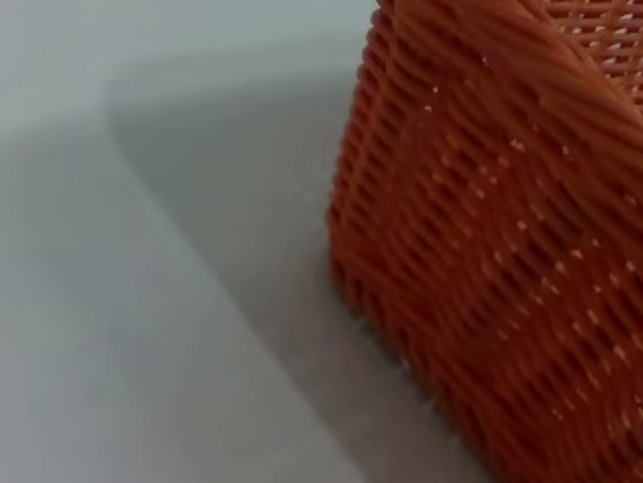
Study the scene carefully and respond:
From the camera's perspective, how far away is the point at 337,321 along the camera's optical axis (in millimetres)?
320

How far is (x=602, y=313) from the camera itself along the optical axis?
25.7 cm

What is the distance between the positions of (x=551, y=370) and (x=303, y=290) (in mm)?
72

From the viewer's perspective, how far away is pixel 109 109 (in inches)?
13.12

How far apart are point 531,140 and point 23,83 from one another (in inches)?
5.48

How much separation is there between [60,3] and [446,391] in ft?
0.515

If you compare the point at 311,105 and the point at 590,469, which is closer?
the point at 590,469

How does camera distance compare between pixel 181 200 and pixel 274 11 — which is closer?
pixel 181 200

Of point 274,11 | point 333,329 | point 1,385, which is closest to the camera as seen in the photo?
point 1,385

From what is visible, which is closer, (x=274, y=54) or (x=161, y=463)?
(x=161, y=463)

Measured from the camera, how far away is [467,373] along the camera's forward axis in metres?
0.295

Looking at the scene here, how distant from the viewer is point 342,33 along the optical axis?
42.9 centimetres

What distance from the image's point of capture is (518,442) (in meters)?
0.289

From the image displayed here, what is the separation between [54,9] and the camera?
0.353m

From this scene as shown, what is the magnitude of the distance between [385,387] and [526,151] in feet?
0.266

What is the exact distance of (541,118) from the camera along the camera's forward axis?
0.817 ft

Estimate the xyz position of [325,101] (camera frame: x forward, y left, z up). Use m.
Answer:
(0.392, -0.001, 0.044)

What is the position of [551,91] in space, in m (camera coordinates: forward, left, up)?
(0.242, -0.043, 0.029)

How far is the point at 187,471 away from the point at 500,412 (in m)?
0.074

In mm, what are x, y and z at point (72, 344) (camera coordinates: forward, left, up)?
(269, 54, -22)

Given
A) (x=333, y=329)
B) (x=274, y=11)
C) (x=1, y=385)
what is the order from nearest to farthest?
(x=1, y=385), (x=333, y=329), (x=274, y=11)

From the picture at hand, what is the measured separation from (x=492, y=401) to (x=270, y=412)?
1.98 inches

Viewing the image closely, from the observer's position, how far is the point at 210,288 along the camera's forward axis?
304 millimetres
